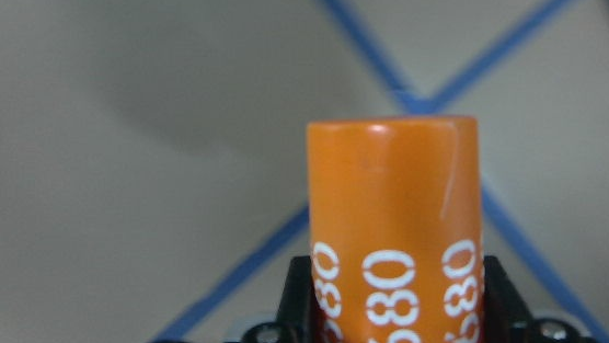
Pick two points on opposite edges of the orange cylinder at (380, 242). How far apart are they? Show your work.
Real size ≈ 4.4 cm
Endpoints: (311, 245), (481, 239)
Apparent size = √((481 - 311)² + (245 - 239)²) = 170 px
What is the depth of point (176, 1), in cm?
23.2
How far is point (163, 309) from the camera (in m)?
0.254
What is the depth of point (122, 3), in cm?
22.8
